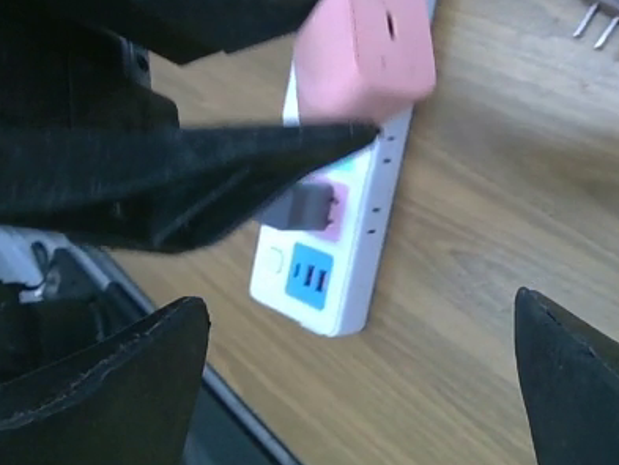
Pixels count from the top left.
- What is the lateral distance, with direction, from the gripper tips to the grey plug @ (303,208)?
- 3.7 cm left.
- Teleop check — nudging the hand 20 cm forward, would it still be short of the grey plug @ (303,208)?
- No.
